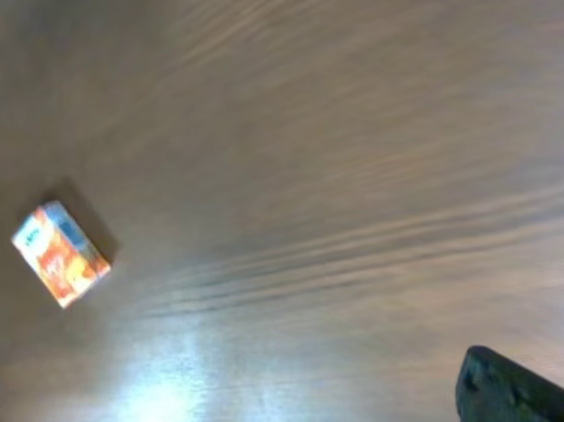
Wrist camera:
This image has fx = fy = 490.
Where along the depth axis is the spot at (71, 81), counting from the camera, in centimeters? approx. 35.9 cm
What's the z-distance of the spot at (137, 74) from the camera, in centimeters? approx. 33.7 cm
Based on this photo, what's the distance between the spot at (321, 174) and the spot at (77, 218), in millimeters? approx. 219 mm
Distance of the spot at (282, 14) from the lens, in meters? approx. 0.291 m
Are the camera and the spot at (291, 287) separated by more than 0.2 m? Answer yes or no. yes
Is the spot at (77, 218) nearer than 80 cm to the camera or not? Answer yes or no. yes
